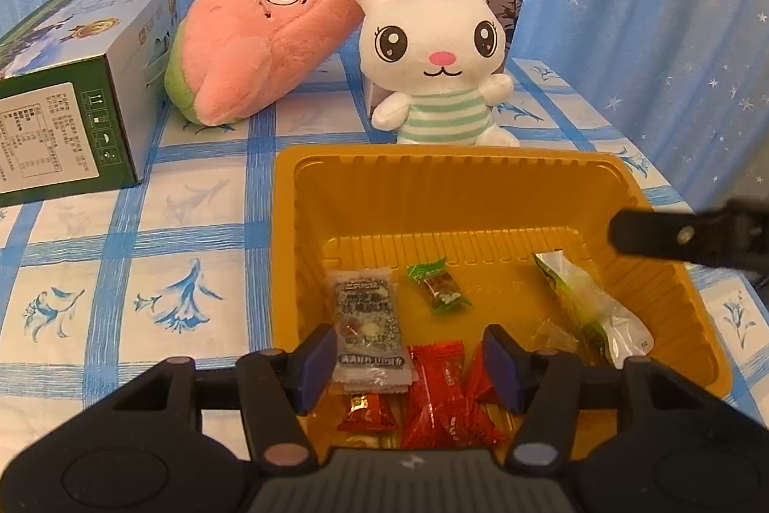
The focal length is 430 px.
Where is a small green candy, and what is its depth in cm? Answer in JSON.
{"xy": [439, 286], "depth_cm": 27.6}
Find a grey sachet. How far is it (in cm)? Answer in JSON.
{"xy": [366, 326], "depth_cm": 23.2}
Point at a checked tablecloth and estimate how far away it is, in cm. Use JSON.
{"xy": [111, 269], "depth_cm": 25.6}
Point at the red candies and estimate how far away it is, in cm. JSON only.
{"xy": [446, 405], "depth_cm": 20.7}
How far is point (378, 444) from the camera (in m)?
0.21
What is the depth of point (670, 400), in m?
0.07
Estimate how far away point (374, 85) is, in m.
0.36
